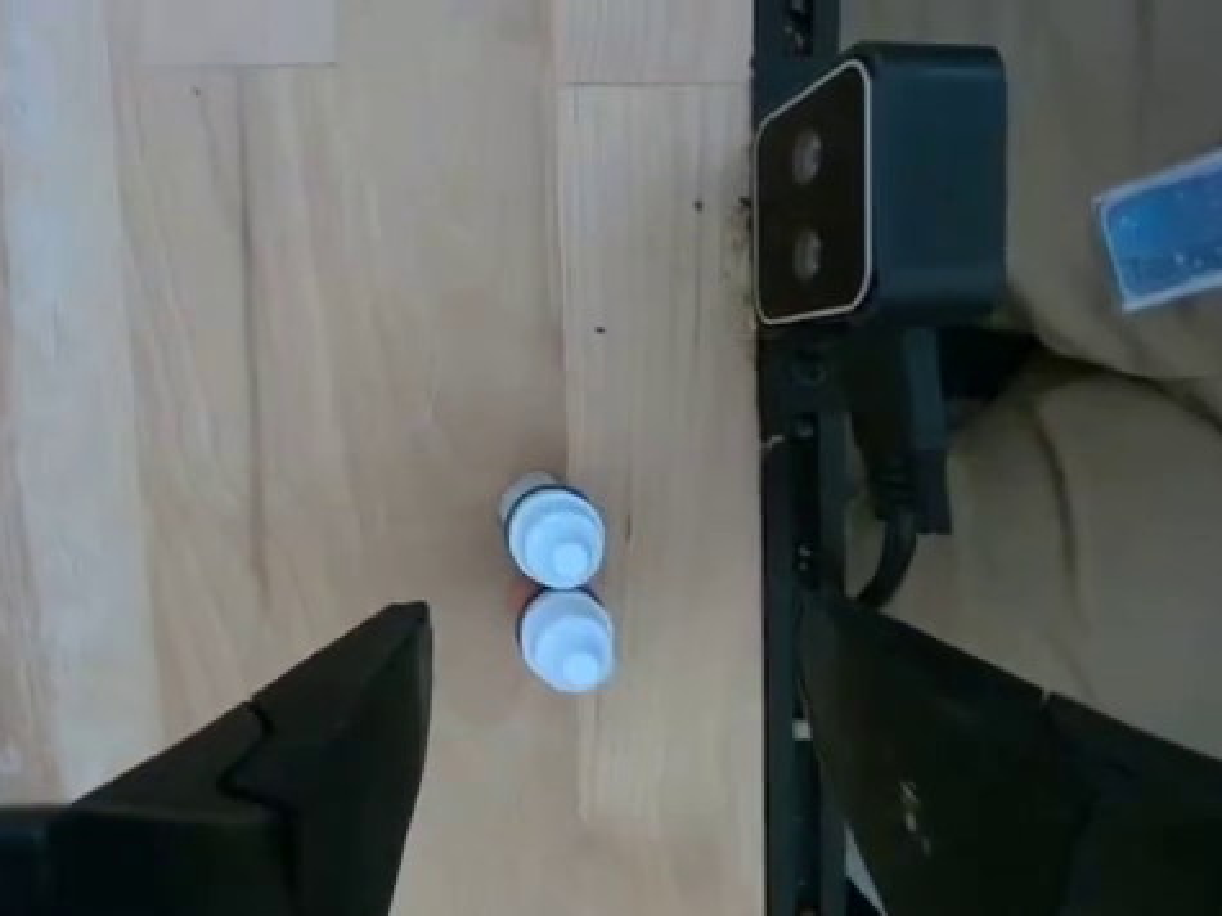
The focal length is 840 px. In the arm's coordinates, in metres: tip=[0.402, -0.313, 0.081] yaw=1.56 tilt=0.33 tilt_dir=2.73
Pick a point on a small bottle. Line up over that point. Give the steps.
Small bottle: pixel (551, 515)
Spot straight below the gripper: (566, 575)
Gap right in the image ≈ -0.002 m
Gap up in the image ≈ 0.010 m
Image right, in the arm's axes = (cos(yaw), sin(yaw)) = (cos(1.56), sin(1.56)) = (0.011, 1.000)
Image up, in the arm's axes = (-sin(yaw), cos(yaw)) = (-1.000, 0.011)
Move = gap right · image right + gap up · image up = -0.002 · (0.011, 1.000) + 0.010 · (-1.000, 0.011) = (-0.010, -0.002) m
New position = tip + move = (0.402, -0.313) + (-0.010, -0.002) = (0.392, -0.315) m
Distance to move = √((-0.010)² + (-0.002)²) = 0.010 m
Lined up before the move (within 0.02 m)? 0.010 < 0.02, so yes
